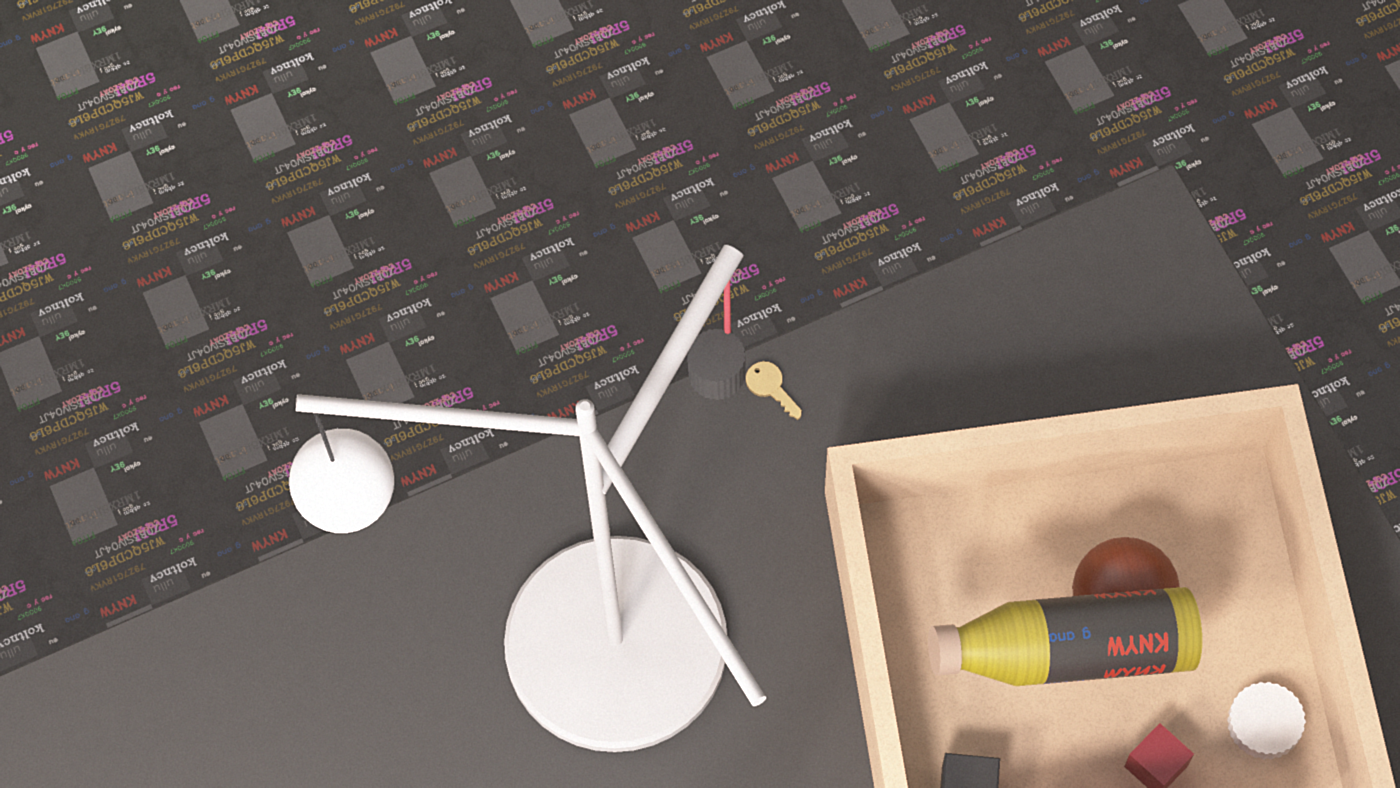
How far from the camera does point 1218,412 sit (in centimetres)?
183.4

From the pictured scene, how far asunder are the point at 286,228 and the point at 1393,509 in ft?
3.679

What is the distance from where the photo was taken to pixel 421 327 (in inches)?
113.49

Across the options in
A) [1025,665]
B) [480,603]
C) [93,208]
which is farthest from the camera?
[93,208]

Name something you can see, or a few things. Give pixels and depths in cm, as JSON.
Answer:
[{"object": "ball", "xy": [342, 481], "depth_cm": 156.7}, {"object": "cap", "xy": [1266, 720], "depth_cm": 181.6}]

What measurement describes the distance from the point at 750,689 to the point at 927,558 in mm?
444

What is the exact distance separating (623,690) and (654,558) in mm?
90

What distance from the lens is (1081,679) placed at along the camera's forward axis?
175.8cm

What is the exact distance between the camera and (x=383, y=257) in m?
2.914

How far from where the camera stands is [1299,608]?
1857 millimetres

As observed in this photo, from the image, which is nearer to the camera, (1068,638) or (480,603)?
(1068,638)

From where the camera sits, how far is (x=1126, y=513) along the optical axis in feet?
6.183

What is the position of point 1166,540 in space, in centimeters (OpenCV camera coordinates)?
(30.0, 9.4, 187.7)

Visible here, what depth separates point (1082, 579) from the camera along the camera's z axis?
1.815 meters

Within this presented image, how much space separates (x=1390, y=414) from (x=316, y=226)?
1.076 m

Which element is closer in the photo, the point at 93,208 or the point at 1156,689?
the point at 1156,689

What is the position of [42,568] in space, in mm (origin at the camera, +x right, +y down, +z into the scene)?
(-628, 167, 2788)

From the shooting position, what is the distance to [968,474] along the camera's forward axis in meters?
1.868
